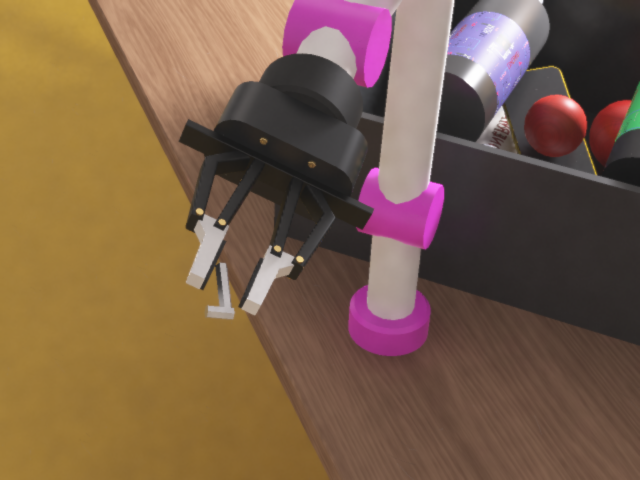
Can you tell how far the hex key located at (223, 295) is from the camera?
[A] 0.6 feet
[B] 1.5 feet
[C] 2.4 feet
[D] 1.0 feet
[C] 2.4 feet

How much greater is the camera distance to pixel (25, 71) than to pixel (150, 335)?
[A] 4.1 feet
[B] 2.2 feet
[B] 2.2 feet

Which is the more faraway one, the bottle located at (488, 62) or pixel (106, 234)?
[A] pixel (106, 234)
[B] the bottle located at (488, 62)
[A] pixel (106, 234)

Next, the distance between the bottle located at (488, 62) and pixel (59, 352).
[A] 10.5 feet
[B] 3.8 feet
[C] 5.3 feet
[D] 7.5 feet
[B] 3.8 feet

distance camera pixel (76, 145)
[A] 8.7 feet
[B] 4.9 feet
[A] 8.7 feet

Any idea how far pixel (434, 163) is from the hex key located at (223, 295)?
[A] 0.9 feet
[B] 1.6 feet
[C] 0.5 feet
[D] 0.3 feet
[B] 1.6 feet

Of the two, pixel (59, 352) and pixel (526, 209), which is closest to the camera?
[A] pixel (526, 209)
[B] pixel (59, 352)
[A] pixel (526, 209)

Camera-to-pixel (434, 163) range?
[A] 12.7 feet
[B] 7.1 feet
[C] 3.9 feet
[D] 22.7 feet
[C] 3.9 feet

